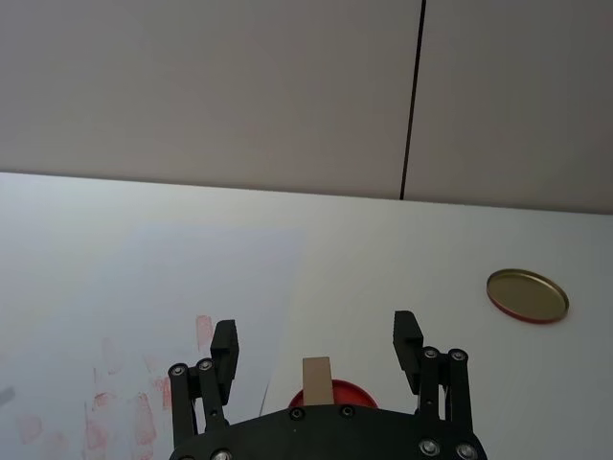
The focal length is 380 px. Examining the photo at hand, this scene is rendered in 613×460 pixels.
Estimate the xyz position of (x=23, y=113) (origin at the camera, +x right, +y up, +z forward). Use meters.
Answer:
(-0.431, 0.176, 0.563)

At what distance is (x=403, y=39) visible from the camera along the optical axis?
432 millimetres

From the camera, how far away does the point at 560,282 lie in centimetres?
40.1

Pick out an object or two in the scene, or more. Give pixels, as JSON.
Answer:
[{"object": "stamp", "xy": [316, 377]}]

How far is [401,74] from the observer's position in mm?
449

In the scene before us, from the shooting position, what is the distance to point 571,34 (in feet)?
1.316

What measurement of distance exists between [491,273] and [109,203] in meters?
0.486

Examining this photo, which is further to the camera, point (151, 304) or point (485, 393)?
point (151, 304)

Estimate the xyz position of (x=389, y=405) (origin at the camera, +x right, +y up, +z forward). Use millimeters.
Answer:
(67, -146, 311)

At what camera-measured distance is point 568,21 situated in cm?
39.6

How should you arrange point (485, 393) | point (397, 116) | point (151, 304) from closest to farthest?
point (485, 393) < point (151, 304) < point (397, 116)

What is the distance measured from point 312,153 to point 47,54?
0.391 metres

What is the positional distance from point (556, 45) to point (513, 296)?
0.278 m

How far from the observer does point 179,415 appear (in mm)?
131

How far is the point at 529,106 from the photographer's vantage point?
17.35 inches

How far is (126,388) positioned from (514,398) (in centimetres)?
32.2

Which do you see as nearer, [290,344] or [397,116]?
[290,344]

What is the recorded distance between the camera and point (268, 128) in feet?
1.671
